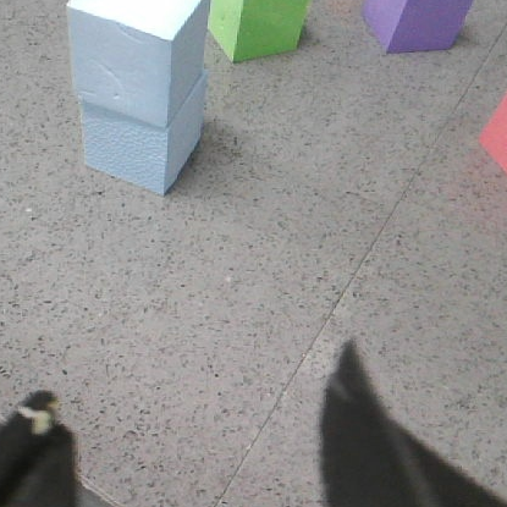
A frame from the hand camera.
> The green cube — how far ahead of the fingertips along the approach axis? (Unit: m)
0.400 metres.
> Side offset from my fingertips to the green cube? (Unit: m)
Right by 0.051 metres.
